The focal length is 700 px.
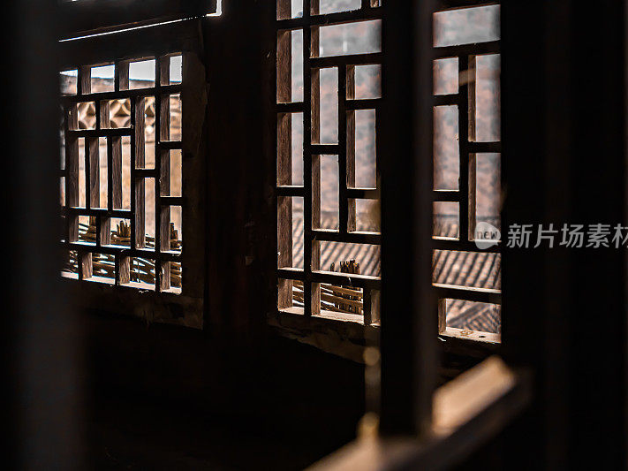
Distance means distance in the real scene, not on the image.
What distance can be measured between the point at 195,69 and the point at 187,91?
13 cm

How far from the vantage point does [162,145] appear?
3756 mm

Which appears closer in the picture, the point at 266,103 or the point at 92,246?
the point at 266,103

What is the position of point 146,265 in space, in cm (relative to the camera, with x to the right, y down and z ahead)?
(-125, 22, 524)

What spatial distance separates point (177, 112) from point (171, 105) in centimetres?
21

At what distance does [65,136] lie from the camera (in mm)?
4167

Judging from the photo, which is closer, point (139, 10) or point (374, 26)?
point (374, 26)

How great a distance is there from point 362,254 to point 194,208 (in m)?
3.79

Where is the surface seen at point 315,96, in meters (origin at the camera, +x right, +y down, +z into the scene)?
(0.01, -0.62, 3.13)

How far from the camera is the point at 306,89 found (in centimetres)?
311

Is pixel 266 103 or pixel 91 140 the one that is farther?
pixel 91 140

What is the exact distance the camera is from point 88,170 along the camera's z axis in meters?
4.15

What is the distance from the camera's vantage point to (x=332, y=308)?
4.30 meters

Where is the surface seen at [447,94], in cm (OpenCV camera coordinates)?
(53, -56, 279)

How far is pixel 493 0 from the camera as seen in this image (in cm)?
257

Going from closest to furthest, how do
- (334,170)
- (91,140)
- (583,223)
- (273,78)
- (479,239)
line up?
(583,223)
(479,239)
(273,78)
(91,140)
(334,170)

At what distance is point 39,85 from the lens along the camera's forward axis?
0.30 meters

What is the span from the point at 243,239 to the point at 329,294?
1058 millimetres

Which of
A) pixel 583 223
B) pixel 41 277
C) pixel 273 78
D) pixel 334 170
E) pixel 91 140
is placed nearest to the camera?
pixel 41 277

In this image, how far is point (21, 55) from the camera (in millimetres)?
291

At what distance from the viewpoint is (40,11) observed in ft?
0.97

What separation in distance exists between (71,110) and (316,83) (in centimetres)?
182

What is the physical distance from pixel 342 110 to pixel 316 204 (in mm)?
441
